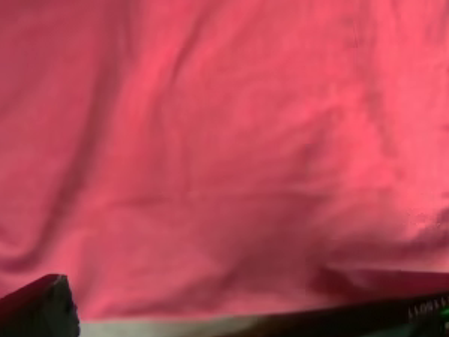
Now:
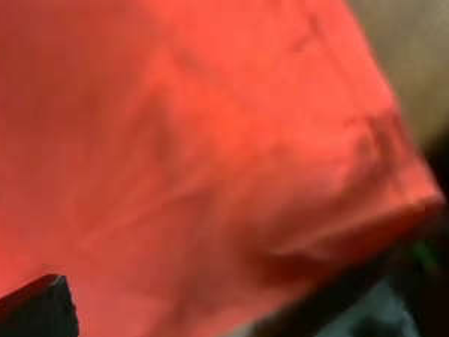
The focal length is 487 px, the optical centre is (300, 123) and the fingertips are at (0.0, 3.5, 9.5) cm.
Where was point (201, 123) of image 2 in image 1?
[348, 147]
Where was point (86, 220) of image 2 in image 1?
[210, 177]
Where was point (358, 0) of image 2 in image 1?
out of view
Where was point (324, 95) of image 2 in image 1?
[444, 168]
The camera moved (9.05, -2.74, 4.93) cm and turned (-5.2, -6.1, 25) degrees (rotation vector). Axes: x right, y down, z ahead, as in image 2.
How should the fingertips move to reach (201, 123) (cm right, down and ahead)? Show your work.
Same point in image 1: (348, 147)
Lens distortion: small
Corrected for the turn = (348, 147) rotated by (5.2, 6.1, -25) degrees = (396, 70)
Disparity in x = 396 − 201 = 195 px
Pixels from centre = 396 − 300 = 96 px
Depth = (focal length × move right − pixels from centre × move ahead) / disparity = (487 × 9.05 − 96 × 4.93) / 195 = (4407.35 − 473.28) / 195 = 3934.07 / 195 = 20.2 cm
Right of the camera = (x − centre x) × depth / focal length = (201 − 300) × 20.2 / 487 = -4.1 cm
Down from the camera = (y − centre y) × depth / focal length = (123 − 123) × 20.2 / 487 = 0.0 cm
Offset = (right, down, depth) − fingertips = (-4.1, 0.0, 20.2) − (0.0, 3.5, 9.5) = (-4.1, -3.5, 10.7) cm
Between the fingers? no
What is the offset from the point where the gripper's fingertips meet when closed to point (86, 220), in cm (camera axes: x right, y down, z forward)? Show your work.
Same point in image 1: (210, 177)
Lens distortion: small
Corrected for the turn = (210, 177) rotated by (5.2, 6.1, -25) degrees = (283, 155)
Disparity in x = 283 − 86 = 197 px
Pixels from centre = 283 − 300 = -17 px
Depth = (focal length × move right − pixels from centre × move ahead) / disparity = (487 × 9.05 − (-17) × 4.93) / 197 = (4407.35 − (-83.81)) / 197 = 4491.16 / 197 = 22.8 cm
Right of the camera = (x − centre x) × depth / focal length = (86 − 300) × 22.8 / 487 = -10.0 cm
Down from the camera = (y − centre y) × depth / focal length = (220 − 123) × 22.8 / 487 = 4.5 cm
Offset = (right, down, depth) − fingertips = (-10.0, 4.5, 22.8) − (0.0, 3.5, 9.5) = (-10.0, 1.0, 13.3) cm
Between the fingers? no
